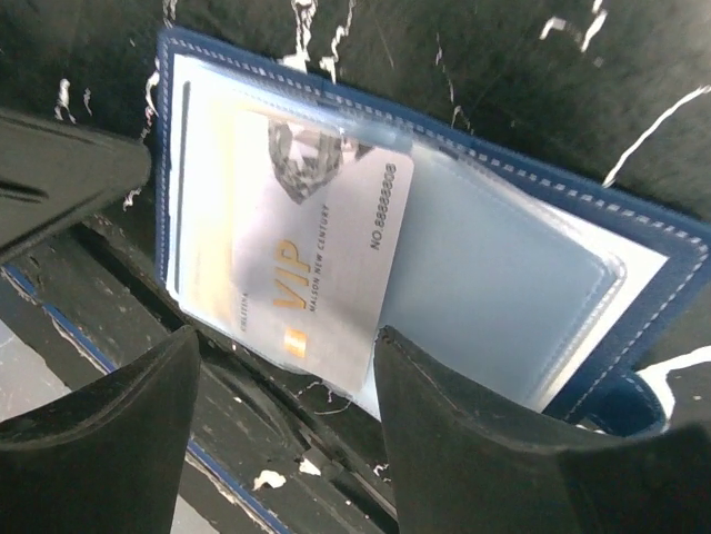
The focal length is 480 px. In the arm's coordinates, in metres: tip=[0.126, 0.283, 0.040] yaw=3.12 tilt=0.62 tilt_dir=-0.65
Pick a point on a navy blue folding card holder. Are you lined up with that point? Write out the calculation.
Navy blue folding card holder: at (603, 395)
Going straight down, the gripper lands at: (306, 311)
Error right in the image ≈ 0.088 m
Error up in the image ≈ -0.004 m
Image right, in the arm's axes = (cos(yaw), sin(yaw)) = (cos(3.12), sin(3.12)) = (-1.000, 0.022)
Image up, in the arm's axes = (-sin(yaw), cos(yaw)) = (-0.022, -1.000)
Move = error right * image right + error up * image up = 0.088 * (-1.000, 0.022) + (-0.004) * (-0.022, -1.000) = (-0.088, 0.006) m
New position = tip + move = (0.126, 0.283) + (-0.088, 0.006) = (0.038, 0.289) m
Length of the move = sqrt((-0.088)^2 + 0.006^2) = 0.088 m
Lined up (within 0.02 m)? 0.088 >= 0.02, so no
